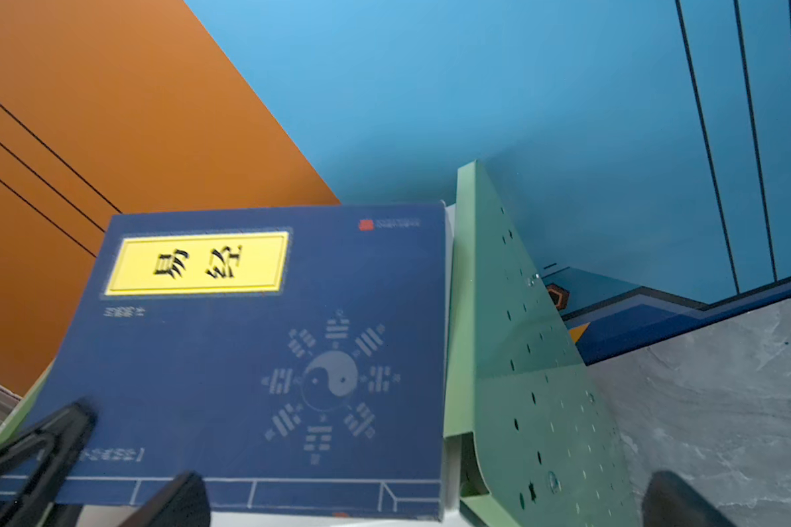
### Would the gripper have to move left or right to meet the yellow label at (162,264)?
left

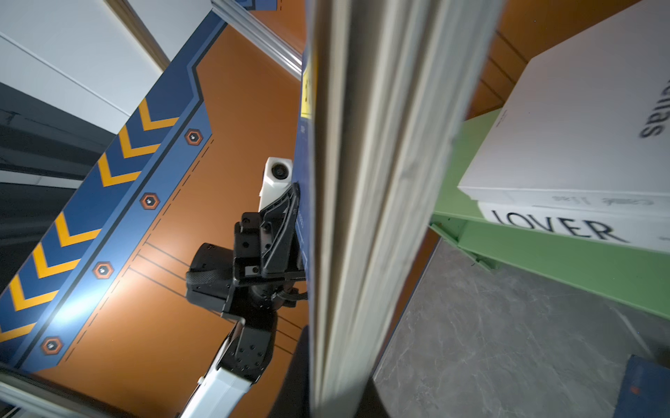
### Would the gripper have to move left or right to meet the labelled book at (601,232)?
right

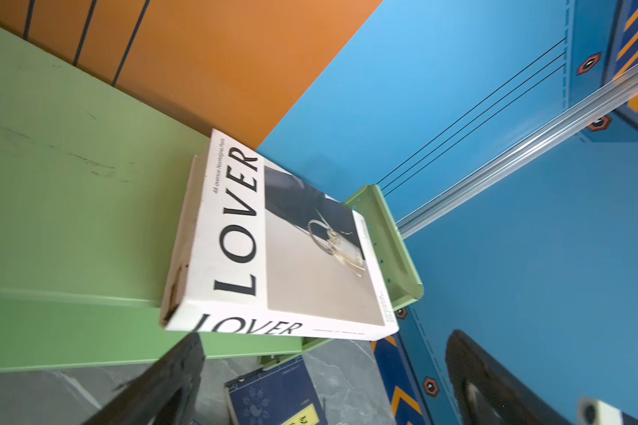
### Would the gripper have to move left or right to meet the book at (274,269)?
left

